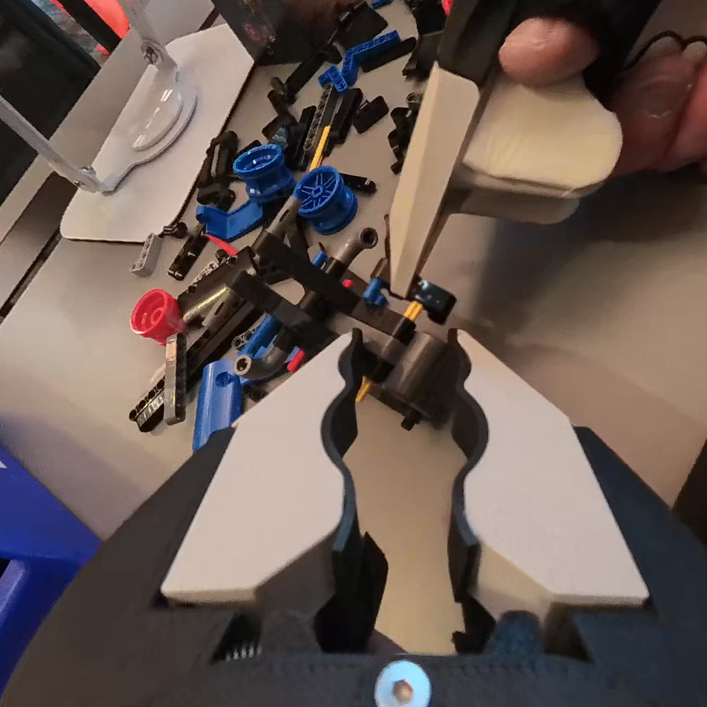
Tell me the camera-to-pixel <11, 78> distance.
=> 118.3 cm
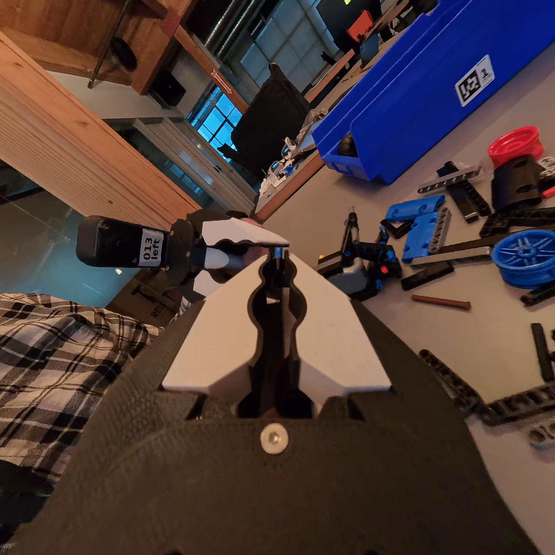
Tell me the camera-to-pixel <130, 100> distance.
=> 383.8 cm
